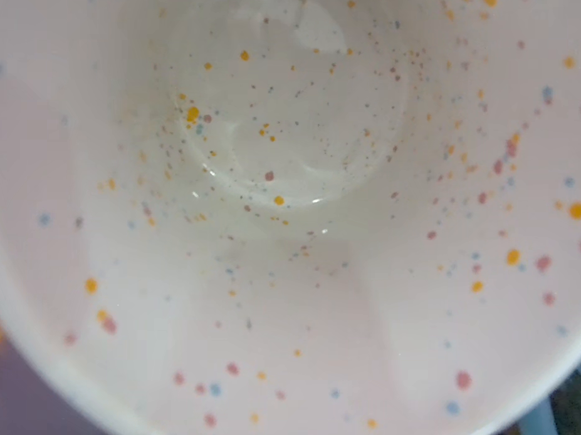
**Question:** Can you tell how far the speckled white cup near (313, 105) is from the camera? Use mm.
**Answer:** approx. 130 millimetres

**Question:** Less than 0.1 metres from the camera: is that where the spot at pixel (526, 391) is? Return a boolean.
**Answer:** true

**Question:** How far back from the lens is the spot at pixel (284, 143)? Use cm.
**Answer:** approx. 13.3 centimetres

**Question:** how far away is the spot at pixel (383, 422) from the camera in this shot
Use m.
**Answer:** approx. 0.070 metres

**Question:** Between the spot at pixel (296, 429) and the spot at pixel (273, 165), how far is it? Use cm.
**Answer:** approx. 8.0 centimetres

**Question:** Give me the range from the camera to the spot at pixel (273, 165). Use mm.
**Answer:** approx. 135 millimetres

